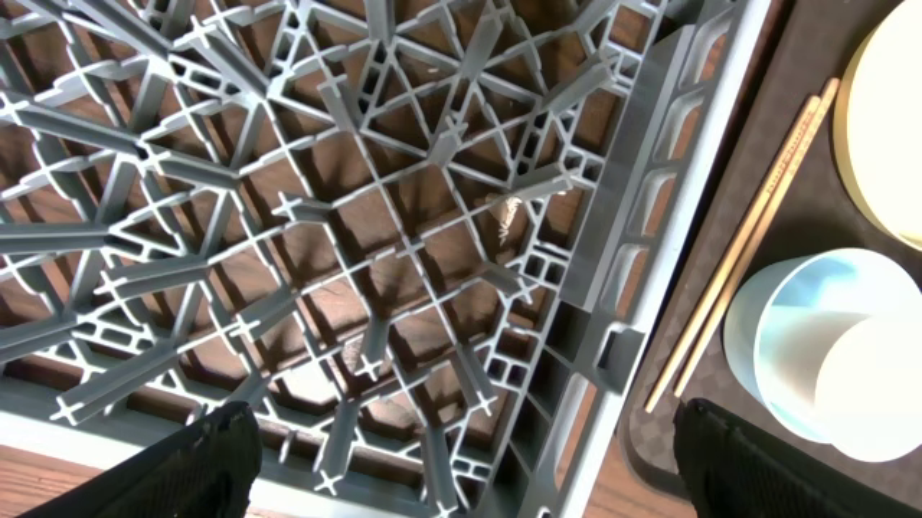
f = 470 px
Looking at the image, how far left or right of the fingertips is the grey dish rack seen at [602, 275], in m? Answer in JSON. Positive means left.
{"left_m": -0.075}

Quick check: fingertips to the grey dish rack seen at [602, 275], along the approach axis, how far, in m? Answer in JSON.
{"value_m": 0.152}

